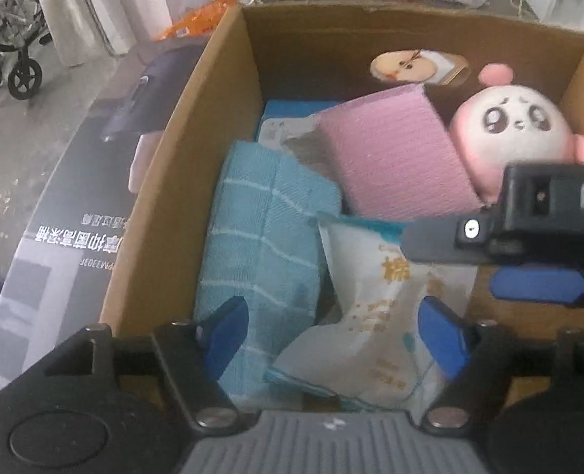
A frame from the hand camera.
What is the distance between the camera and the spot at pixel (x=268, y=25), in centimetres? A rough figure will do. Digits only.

27

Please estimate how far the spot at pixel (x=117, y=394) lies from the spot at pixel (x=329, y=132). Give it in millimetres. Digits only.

235

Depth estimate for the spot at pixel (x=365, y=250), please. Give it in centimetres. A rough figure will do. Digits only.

22

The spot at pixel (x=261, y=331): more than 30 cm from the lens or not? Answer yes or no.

no

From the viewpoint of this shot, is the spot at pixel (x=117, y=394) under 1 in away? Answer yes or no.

no

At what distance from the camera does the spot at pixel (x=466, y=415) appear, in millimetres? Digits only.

60

